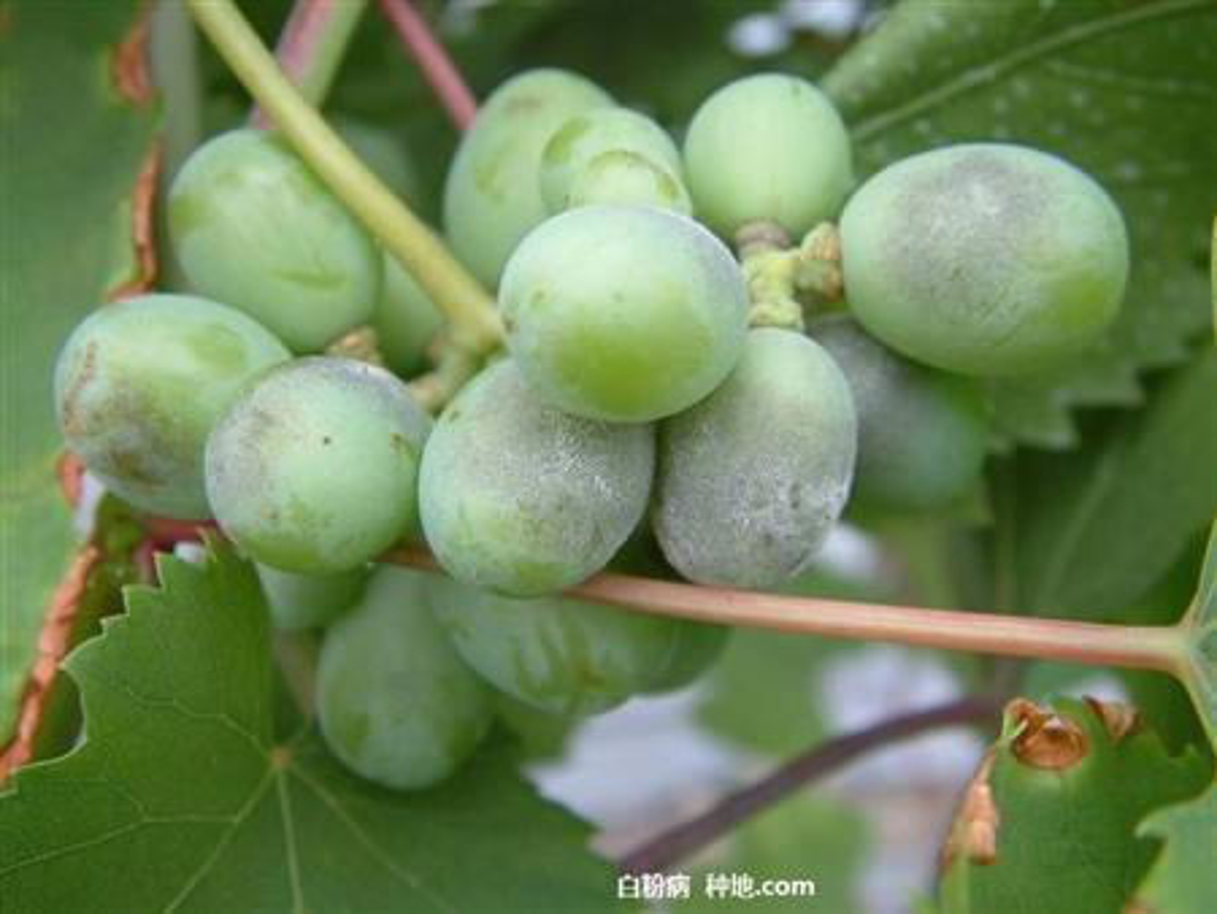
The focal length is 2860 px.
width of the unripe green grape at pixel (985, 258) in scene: 16 millimeters
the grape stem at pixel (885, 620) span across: 2 millimeters
